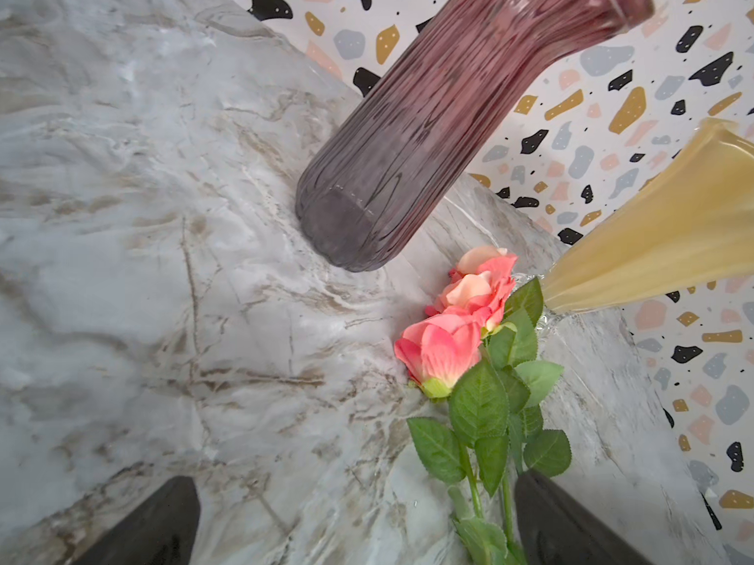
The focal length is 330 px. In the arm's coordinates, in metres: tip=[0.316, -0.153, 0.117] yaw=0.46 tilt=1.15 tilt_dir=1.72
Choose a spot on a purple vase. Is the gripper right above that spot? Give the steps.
Purple vase: pixel (378, 175)
Going straight down, the gripper lands at: (239, 510)
Offset right in the picture ≈ 0.035 m
Offset up in the picture ≈ 0.180 m
Picture right, in the arm's axes = (cos(yaw), sin(yaw)) = (cos(0.46), sin(0.46)) = (0.896, 0.444)
Picture up, in the arm's axes = (-sin(yaw), cos(yaw)) = (-0.444, 0.896)
Move = offset right × picture right + offset up × picture up = 0.035 × (0.896, 0.444) + 0.180 × (-0.444, 0.896) = (-0.049, 0.177) m
Goal = tip + move = (0.316, -0.153) + (-0.049, 0.177) = (0.267, 0.024) m
Distance to move = √((-0.049)² + 0.177²) = 0.184 m
Lined up (within 0.02 m)? 0.184 ≥ 0.02, so no
